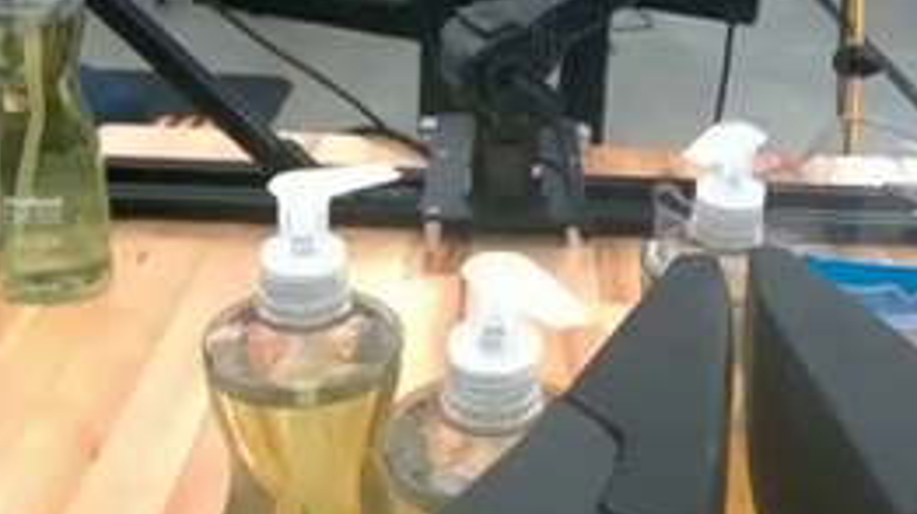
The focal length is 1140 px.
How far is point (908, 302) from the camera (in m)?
0.80
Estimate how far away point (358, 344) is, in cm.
35.7
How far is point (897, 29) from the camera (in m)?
4.72
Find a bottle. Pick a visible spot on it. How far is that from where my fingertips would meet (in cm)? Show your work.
Where the fingertips would meet: at (740, 299), depth: about 10.9 cm
Bottle: at (302, 347), depth: about 35.0 cm
Ahead = object depth - fingertip depth = 35.0 - 10.9 = 24.1 cm
Right of the fingertips: about -11.1 cm
Down from the fingertips: about 5.6 cm
Straight-line distance = sqrt(ahead^2 + right^2 + down^2) = sqrt(24.1^2 + (-11.1)^2 + 5.6^2) = 27.1 cm
